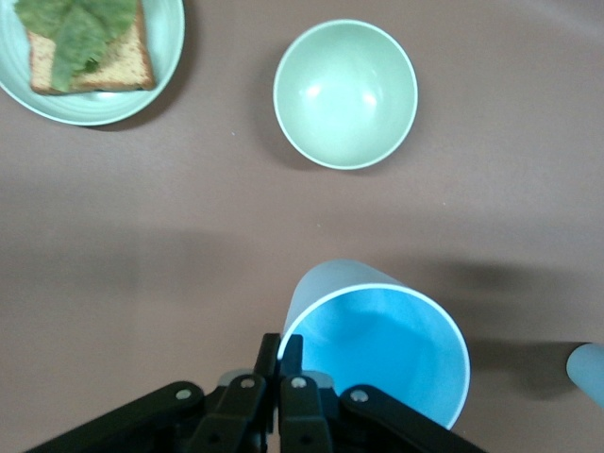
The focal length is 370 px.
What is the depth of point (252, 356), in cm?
42.7
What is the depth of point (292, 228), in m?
0.409
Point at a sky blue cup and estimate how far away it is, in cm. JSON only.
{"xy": [372, 330], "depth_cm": 21.6}
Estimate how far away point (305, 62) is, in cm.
35.8
